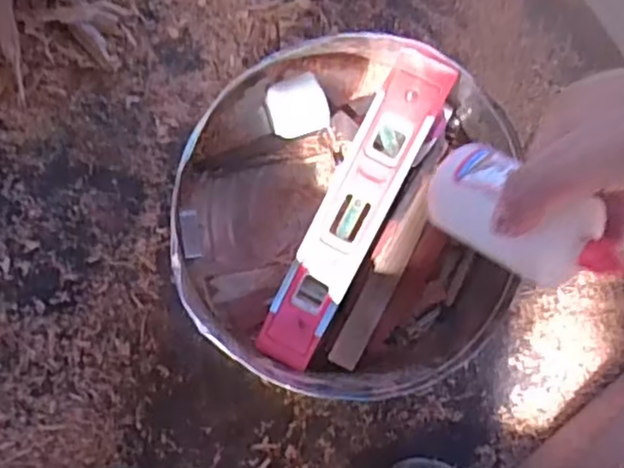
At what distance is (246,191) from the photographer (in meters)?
0.478

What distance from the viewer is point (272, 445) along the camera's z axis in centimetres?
50.1

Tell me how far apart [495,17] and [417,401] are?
30.0 cm

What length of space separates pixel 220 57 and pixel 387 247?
18.1 centimetres

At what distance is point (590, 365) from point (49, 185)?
1.433ft

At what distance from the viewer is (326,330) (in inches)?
18.21

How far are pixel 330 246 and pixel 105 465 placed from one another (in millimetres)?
230

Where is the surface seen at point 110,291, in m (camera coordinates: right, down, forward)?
(-0.145, 0.041, 0.478)

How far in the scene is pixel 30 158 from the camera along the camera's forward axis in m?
0.466

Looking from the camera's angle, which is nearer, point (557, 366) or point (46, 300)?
point (46, 300)

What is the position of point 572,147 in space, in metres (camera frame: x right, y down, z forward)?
(0.115, -0.038, 0.293)

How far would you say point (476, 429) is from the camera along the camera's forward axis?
52.6 cm

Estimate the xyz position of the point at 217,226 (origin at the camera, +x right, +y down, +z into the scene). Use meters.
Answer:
(-0.068, -0.005, 0.477)

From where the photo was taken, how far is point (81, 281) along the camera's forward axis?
47.5cm

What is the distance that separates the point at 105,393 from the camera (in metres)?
0.481

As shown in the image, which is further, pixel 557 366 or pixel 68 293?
pixel 557 366

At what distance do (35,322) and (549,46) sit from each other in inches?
17.08

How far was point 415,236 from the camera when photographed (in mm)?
473

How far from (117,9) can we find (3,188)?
0.484ft

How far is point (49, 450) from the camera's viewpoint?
476 millimetres
